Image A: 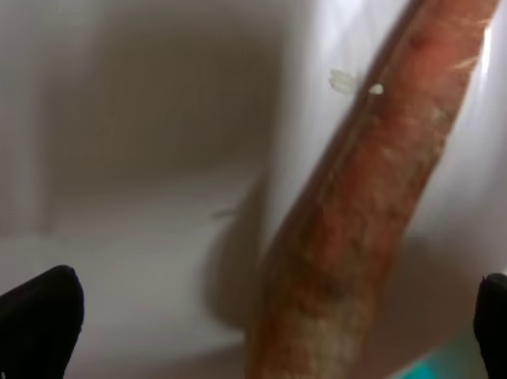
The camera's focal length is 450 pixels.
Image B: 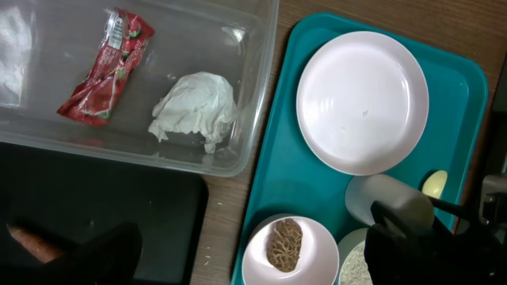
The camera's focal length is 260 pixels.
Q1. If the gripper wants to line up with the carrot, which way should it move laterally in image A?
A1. right

